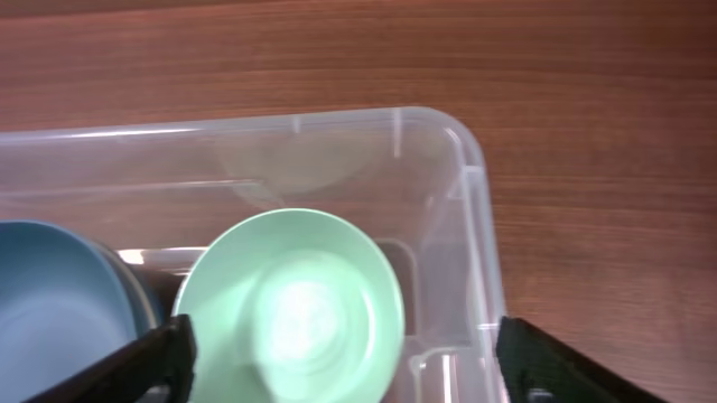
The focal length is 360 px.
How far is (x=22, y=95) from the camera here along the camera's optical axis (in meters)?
0.36

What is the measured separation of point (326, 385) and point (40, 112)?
14.68 inches

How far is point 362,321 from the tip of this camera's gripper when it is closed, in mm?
135

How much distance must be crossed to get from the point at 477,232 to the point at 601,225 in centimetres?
18.7

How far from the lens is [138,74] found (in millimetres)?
358

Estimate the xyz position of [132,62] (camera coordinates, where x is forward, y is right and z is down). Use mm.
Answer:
(366, -226, -140)

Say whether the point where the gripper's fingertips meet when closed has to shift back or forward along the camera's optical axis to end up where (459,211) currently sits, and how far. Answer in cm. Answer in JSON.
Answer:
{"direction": "forward", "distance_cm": 4.4}

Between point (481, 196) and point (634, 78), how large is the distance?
27.8cm

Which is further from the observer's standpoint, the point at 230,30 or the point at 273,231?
the point at 230,30

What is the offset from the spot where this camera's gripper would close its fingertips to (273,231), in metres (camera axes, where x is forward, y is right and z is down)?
(0.125, -0.049, -0.016)

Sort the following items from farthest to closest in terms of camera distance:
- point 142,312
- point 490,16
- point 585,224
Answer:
point 490,16 > point 585,224 > point 142,312

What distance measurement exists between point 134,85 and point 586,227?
0.41 m

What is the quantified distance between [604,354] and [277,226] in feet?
0.72

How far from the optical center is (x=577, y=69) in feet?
1.04

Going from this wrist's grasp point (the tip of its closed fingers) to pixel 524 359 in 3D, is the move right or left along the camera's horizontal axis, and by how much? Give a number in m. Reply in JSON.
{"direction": "right", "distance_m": 0.039}

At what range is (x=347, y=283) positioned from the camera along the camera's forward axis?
22.7 centimetres

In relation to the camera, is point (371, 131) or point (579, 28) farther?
point (579, 28)

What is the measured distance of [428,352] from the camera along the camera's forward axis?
0.24 meters

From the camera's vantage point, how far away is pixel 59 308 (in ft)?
0.77

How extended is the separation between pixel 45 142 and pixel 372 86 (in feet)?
0.78

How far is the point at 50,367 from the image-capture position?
0.22 metres

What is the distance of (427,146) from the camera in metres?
0.17

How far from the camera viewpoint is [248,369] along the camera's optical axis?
8.68 inches

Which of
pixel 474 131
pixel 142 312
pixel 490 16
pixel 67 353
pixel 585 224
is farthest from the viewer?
pixel 490 16

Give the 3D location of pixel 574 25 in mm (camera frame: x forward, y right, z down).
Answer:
(337, 205, -164)

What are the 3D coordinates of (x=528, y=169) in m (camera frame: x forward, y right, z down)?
(0.283, 0.135, -0.024)

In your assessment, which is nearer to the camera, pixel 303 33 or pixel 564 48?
pixel 564 48
